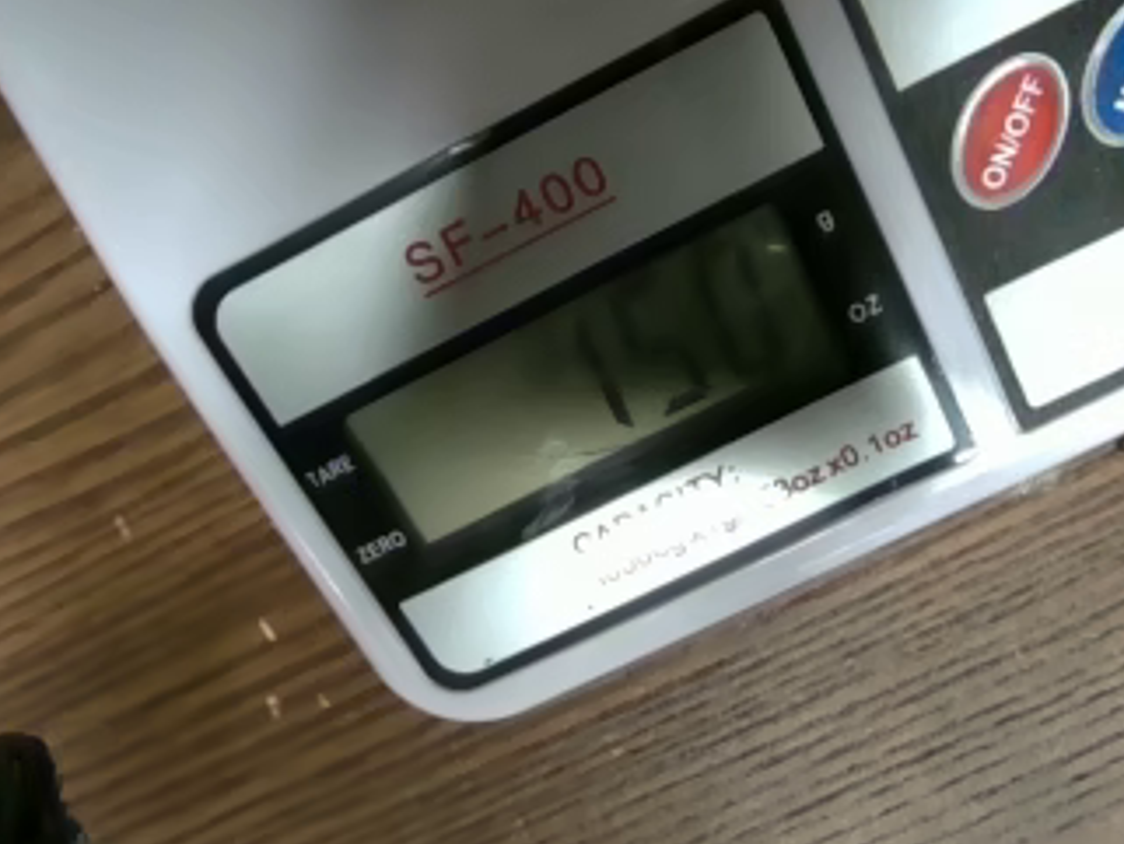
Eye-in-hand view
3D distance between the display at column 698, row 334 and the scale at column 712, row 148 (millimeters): 20
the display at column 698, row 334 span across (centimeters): 1.7
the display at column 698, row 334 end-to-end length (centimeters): 5.0
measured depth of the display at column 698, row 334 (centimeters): 12.2
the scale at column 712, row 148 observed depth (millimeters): 115
